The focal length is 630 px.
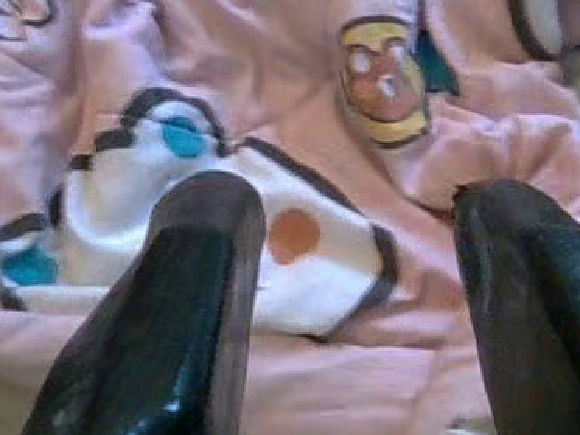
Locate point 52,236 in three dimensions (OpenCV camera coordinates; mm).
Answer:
(-117, 9, 317)

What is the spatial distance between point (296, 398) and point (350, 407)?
0.02 meters

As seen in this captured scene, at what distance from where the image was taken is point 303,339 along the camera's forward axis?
28.5 cm

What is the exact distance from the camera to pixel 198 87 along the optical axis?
0.34 metres

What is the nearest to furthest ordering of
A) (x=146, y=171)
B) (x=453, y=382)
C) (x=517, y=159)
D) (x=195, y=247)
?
(x=195, y=247)
(x=453, y=382)
(x=517, y=159)
(x=146, y=171)

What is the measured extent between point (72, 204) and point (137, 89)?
66mm

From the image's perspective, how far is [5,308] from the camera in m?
0.30

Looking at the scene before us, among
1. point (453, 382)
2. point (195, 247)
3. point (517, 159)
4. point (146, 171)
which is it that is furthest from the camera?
point (146, 171)

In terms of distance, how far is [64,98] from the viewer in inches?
13.06

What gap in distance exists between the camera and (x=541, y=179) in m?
0.27

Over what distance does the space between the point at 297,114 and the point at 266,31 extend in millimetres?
49

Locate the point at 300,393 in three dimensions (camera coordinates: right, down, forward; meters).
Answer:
(0.004, 0.076, 0.276)

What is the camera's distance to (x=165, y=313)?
6.4cm

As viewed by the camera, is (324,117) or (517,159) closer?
(517,159)

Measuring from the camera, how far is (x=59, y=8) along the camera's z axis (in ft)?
1.11

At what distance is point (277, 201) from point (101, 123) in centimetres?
9.7

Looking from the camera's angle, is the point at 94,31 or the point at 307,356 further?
the point at 94,31

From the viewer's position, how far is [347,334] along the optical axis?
0.933ft

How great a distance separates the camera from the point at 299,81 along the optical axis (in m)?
0.34

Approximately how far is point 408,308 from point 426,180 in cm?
6.3

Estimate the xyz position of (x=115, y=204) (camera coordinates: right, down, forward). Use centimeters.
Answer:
(-8.6, -0.7, 31.5)

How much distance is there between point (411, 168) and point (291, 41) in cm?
9.7
